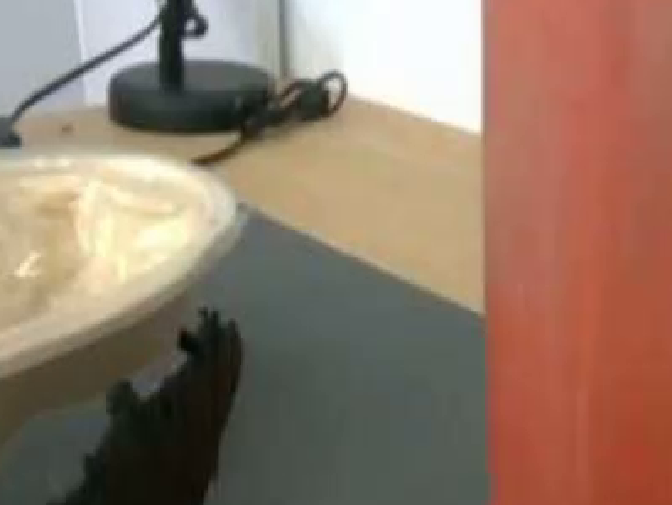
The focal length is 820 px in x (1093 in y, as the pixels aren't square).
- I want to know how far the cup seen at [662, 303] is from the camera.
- 0.13 meters
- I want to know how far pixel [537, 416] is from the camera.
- 0.15 meters
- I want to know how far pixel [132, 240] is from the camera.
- 0.38 meters
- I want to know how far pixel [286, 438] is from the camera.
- 0.36 meters
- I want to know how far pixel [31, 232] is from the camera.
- 0.38 meters
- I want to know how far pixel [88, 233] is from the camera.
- 0.38 meters
